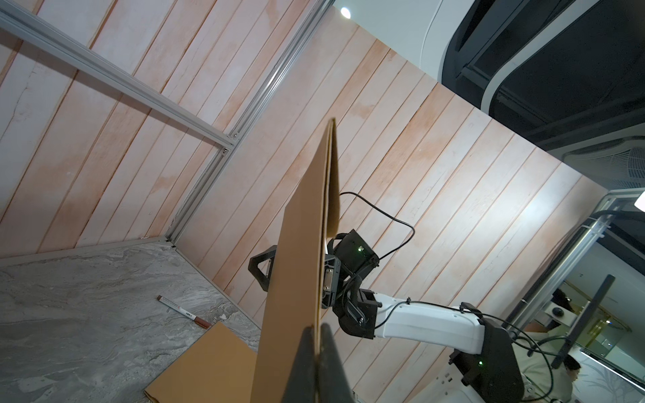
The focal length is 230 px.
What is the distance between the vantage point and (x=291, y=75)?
30.52 inches

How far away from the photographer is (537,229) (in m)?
0.679

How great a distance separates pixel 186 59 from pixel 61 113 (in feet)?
0.815

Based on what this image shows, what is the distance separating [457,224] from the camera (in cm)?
71.4

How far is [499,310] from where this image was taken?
690mm

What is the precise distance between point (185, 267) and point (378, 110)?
769 mm

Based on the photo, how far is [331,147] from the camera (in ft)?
0.372

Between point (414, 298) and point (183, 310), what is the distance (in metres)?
0.662

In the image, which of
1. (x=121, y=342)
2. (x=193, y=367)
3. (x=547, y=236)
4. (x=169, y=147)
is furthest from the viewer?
(x=547, y=236)

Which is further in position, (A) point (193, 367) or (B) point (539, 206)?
(B) point (539, 206)

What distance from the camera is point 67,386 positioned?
1.053 feet

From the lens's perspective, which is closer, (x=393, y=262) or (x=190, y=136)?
(x=190, y=136)

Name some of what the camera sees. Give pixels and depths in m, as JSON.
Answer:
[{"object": "pen", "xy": [183, 311], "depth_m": 0.548}]

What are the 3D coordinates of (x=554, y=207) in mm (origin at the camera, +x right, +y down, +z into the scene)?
(710, 2, 671)

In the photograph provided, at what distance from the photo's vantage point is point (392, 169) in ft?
2.439

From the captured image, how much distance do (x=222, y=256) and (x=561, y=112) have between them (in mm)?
3135

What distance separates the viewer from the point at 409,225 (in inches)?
28.78

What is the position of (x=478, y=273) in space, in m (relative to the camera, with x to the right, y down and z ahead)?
(0.506, 0.197, 0.701)
